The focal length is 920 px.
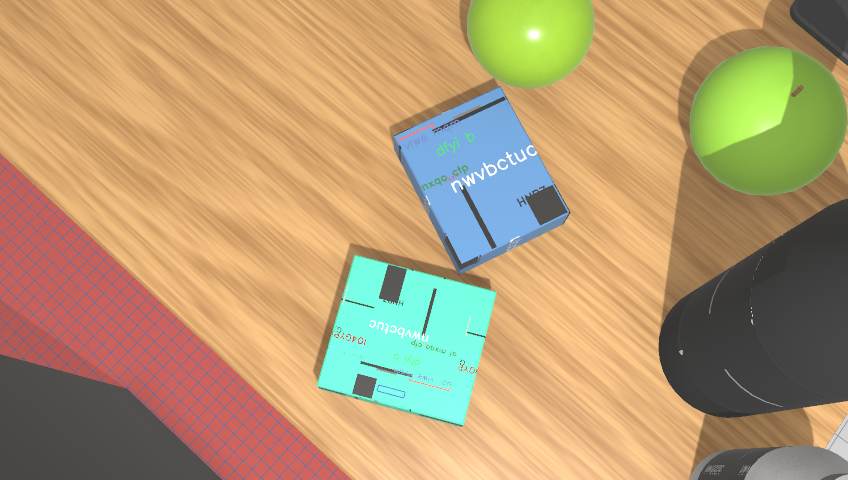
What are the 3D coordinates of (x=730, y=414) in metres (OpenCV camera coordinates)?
(0.166, 0.095, 0.499)

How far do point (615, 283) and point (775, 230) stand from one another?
102 mm

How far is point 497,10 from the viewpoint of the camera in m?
0.511

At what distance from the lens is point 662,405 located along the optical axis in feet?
1.714

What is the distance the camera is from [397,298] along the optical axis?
0.507 meters

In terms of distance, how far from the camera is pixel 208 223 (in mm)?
545

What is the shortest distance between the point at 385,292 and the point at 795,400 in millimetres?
215

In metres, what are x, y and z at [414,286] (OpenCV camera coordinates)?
(-0.005, 0.026, 0.509)

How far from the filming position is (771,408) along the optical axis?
444mm

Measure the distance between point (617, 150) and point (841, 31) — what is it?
6.30 inches

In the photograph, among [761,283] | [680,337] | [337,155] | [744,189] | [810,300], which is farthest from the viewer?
[337,155]

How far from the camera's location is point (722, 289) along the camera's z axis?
1.410ft

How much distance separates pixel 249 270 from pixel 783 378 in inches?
11.75

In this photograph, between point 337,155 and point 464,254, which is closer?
point 464,254

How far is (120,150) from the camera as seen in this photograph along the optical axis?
1.823 ft

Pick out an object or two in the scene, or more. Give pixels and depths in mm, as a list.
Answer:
- box (407, 340): 502 mm

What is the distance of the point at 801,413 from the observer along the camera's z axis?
1.714 ft

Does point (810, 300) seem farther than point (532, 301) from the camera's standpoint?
No
